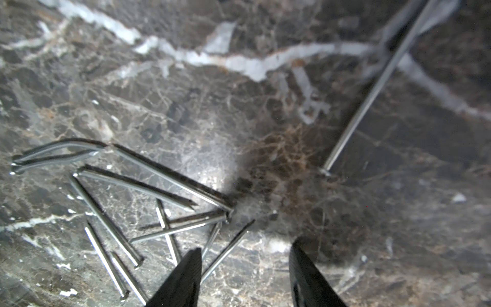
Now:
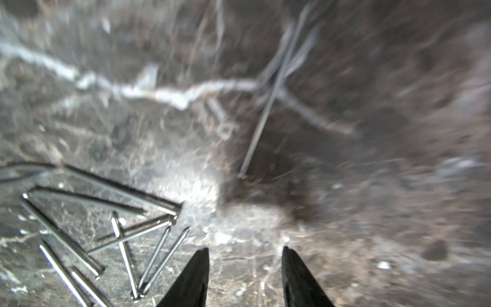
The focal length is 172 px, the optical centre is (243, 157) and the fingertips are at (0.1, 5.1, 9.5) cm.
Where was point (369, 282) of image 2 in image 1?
out of view
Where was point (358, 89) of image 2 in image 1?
out of view
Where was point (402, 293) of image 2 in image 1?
out of view
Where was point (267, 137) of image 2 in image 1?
[368, 124]
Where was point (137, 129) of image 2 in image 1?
[198, 105]
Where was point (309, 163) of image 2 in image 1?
[423, 163]
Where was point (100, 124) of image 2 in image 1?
[157, 99]
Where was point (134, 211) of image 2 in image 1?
[181, 203]
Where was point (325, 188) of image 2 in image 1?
[439, 199]
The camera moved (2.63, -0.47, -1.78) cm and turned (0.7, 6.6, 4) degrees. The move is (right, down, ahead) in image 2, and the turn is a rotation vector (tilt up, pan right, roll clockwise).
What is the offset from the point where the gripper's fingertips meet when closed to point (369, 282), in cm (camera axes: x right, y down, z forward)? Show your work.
Match in image 1: out of view, so can't triangulate
Depth ≈ 11.9 cm
Right of the camera ≈ 8.8 cm
Down from the camera ≈ 8.1 cm
From the fingertips = (right, down, depth) − fingertips = (8.8, 8.1, 11.9) − (0.1, 5.1, 9.5) = (8.7, 3.0, 2.4) cm
Between the fingers? no
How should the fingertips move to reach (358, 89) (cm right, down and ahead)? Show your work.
Match in image 1: out of view, so can't triangulate
Depth ≈ 7.7 cm
Right of the camera ≈ 5.2 cm
Down from the camera ≈ -2.8 cm
From the fingertips = (right, down, depth) − fingertips = (5.2, -2.8, 7.7) − (0.1, 5.1, 9.5) = (5.1, -7.9, -1.8) cm
Between the fingers? no
